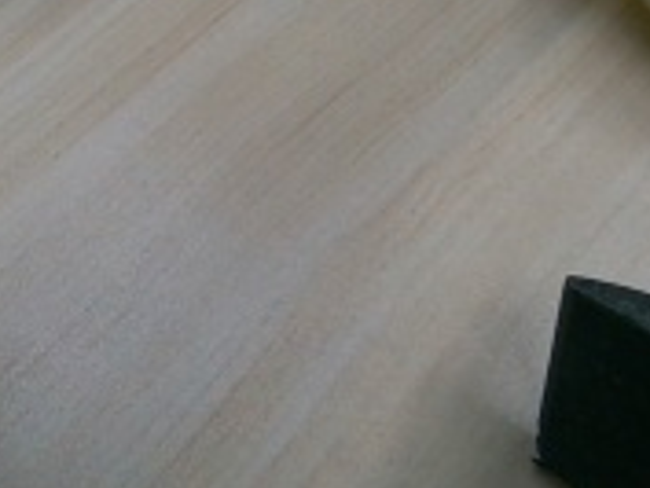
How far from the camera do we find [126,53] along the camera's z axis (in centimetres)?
13.3

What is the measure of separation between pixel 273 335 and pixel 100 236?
0.03 meters

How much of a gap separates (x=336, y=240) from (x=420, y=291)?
0.01 m

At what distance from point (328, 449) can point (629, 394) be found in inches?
1.56

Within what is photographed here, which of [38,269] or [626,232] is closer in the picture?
[38,269]

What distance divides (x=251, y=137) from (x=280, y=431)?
0.05 meters

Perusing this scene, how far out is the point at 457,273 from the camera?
122 mm

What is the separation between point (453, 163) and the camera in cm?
13.2

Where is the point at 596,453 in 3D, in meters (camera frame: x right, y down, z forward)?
(0.026, 0.021, 0.085)

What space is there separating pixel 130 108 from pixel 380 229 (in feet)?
0.15

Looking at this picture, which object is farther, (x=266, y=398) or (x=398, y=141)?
(x=398, y=141)

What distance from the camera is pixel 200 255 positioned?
116 millimetres

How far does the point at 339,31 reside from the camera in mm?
143

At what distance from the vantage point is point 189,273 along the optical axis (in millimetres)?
115

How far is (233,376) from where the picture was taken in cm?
10.8

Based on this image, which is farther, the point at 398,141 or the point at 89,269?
the point at 398,141

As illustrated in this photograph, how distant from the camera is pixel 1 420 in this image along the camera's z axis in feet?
0.33

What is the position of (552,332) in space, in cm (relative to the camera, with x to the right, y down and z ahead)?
(3.1, 1.3, 12.0)

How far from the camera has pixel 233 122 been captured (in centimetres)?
12.9

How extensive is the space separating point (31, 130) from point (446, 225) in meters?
0.07

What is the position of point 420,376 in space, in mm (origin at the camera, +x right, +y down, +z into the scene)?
(12, 18, 113)
